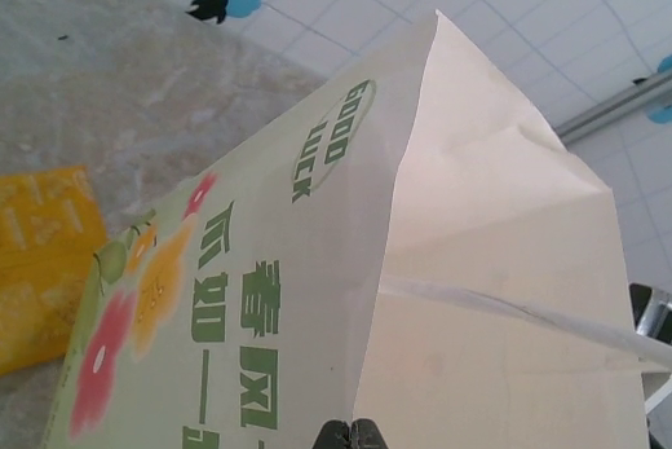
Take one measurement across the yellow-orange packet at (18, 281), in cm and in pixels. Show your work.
Real size ≈ 12.5 cm
Edges: (18, 175), (18, 368)
Size in pixels = 368 − 175 = 193 px
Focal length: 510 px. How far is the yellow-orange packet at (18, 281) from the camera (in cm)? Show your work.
Distance = focal length × real size ÷ size in pixels = 510 × 12.5 ÷ 193 = 33.0 cm
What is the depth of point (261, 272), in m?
0.142
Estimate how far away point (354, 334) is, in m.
0.106
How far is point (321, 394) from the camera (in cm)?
10.9
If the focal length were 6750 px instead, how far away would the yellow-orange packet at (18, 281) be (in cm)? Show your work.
Distance = focal length × real size ÷ size in pixels = 6750 × 12.5 ÷ 193 = 437.2 cm
